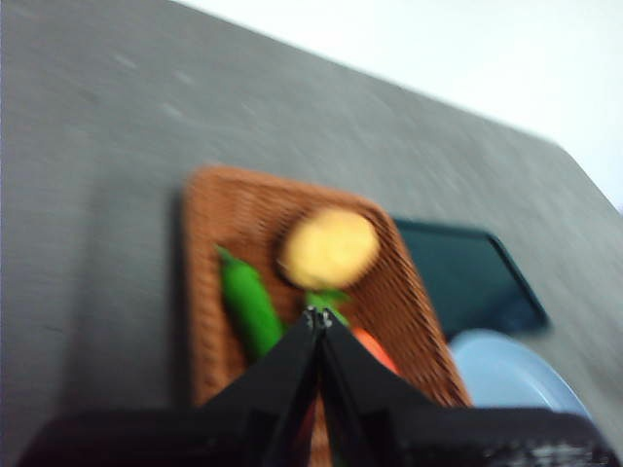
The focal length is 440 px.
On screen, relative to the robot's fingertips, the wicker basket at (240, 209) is higher.
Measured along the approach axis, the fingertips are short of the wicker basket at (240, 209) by 25 cm.
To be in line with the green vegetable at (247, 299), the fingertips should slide 5 cm to the left.
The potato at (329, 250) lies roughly 22 cm from the fingertips.
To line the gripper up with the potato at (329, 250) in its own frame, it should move 1 cm to the right and 6 cm down.
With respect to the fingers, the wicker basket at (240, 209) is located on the left.
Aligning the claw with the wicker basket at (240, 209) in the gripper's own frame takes 7 cm to the left and 4 cm down.
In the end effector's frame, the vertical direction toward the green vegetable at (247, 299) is down.
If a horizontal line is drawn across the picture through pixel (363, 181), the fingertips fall below it.
